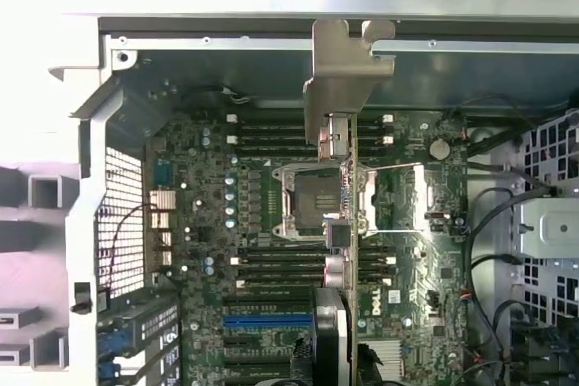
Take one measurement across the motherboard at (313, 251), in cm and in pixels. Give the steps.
Real size ≈ 29.9 cm
Opposite edges: (154, 249), (461, 254)
Size in the image = √((461 − 154)² + (254 − 249)²) = 307 px
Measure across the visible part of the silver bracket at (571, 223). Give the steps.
Real size ≈ 4.8 cm
Opposite edges: (571, 198), (571, 257)
Size in the image = 257 − 198 = 59 px
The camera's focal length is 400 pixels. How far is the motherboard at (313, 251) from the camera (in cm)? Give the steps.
Depth = focal length × real size ÷ size in the image = 400 × 29.9 ÷ 307 = 39.0 cm
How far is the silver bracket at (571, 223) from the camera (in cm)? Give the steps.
Depth = focal length × real size ÷ size in the image = 400 × 4.8 ÷ 59 = 32.5 cm
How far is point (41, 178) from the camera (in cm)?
35.7
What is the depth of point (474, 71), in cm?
28.7
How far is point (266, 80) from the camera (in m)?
0.318
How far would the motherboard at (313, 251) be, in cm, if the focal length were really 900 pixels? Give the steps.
Depth = focal length × real size ÷ size in the image = 900 × 29.9 ÷ 307 = 87.7 cm
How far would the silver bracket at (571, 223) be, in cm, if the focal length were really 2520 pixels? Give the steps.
Depth = focal length × real size ÷ size in the image = 2520 × 4.8 ÷ 59 = 205.0 cm
